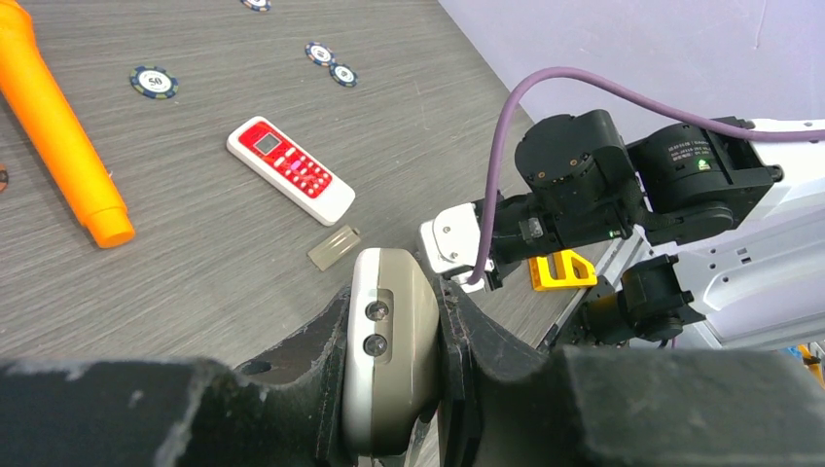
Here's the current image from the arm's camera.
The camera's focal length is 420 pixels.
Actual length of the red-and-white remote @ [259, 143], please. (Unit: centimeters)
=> about 13.3 centimetres
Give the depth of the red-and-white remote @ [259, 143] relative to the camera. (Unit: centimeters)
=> about 41.9 centimetres
